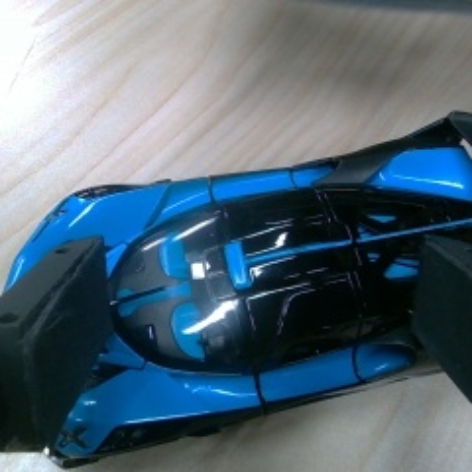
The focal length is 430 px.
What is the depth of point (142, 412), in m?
0.094
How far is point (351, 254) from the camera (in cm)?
10.2
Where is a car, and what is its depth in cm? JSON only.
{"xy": [262, 262], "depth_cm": 9.9}
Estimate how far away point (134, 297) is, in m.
0.104
